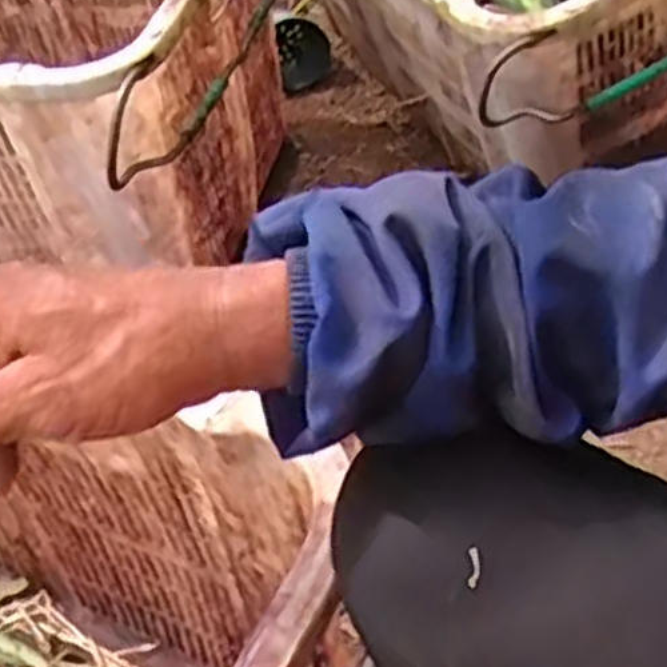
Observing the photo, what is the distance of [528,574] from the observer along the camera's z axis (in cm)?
38.0

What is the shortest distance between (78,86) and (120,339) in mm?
470

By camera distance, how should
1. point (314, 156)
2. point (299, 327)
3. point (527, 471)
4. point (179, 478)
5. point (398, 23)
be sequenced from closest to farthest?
point (299, 327)
point (527, 471)
point (179, 478)
point (398, 23)
point (314, 156)

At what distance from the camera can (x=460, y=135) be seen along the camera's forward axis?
0.958 meters

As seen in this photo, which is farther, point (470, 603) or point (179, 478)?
point (179, 478)

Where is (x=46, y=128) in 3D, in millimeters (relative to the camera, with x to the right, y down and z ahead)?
(-225, -161, 798)

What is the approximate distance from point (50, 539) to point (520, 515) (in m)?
0.459

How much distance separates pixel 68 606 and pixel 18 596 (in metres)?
0.045

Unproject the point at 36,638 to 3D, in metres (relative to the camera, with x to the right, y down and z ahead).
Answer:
(-0.220, 0.226, 0.799)

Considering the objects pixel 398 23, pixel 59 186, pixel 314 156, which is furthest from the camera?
pixel 314 156

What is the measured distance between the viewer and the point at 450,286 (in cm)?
36.5

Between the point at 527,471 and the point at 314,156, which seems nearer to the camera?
the point at 527,471

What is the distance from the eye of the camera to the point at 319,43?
1134 millimetres

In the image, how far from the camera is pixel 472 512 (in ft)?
1.277

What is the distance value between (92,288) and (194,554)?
13.57 inches

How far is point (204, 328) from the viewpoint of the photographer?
1.174 ft

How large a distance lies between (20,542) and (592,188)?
0.552 m

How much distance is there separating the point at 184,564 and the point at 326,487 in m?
0.220

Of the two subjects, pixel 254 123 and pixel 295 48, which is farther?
pixel 295 48

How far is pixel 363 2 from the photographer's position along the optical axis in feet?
3.203

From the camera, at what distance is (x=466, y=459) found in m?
0.401

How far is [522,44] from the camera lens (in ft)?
2.496

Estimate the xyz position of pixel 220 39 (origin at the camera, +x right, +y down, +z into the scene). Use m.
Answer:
(-0.101, -0.264, 0.894)
